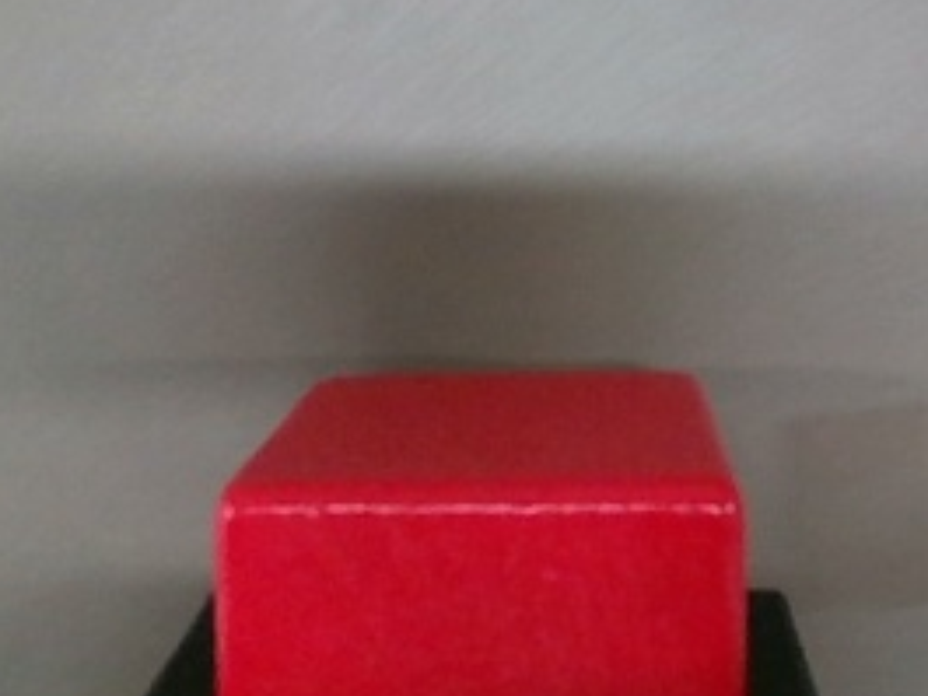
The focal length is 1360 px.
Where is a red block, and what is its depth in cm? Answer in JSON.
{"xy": [481, 571], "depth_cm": 13.0}
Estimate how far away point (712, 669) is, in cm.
13.1
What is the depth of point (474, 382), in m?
0.185
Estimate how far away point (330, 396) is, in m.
0.175
